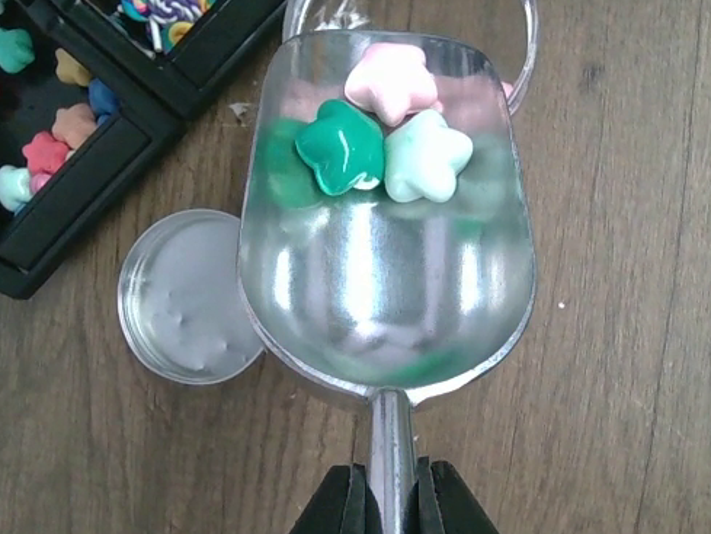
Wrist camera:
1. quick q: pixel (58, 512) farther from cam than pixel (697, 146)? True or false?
True
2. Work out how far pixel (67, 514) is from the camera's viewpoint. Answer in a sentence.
It's 305 mm away.
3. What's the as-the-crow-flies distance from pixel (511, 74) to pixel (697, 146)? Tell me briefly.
About 92 mm, straight-line.
